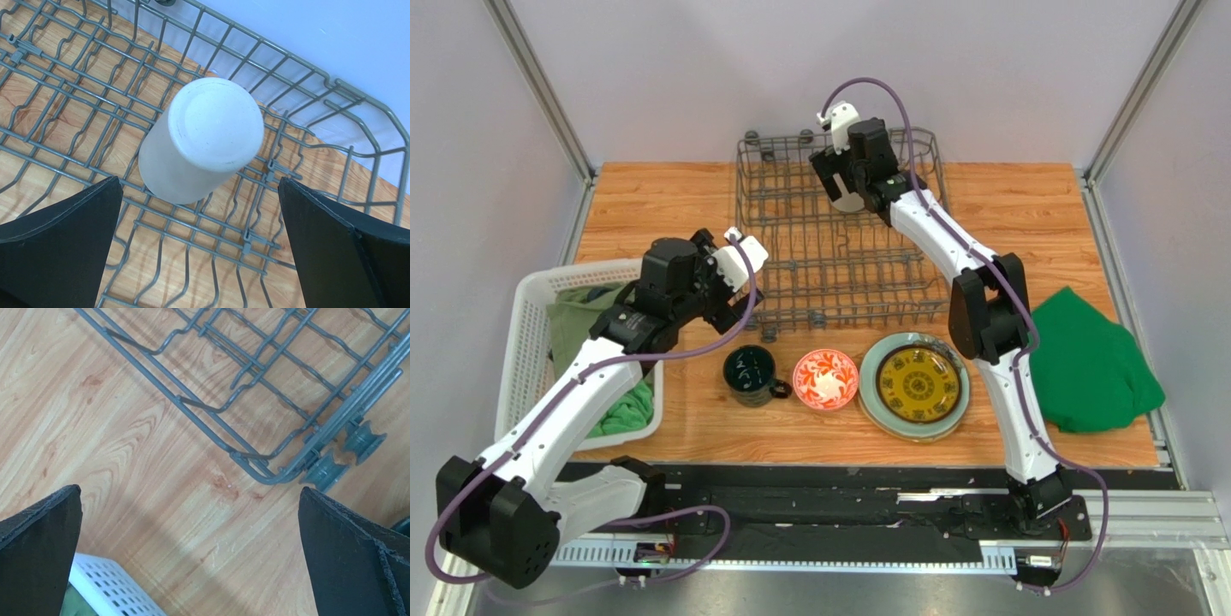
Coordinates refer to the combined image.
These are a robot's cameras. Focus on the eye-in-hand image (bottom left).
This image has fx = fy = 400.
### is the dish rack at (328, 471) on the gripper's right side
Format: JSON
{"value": true}

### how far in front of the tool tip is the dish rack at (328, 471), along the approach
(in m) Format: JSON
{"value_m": 0.055}

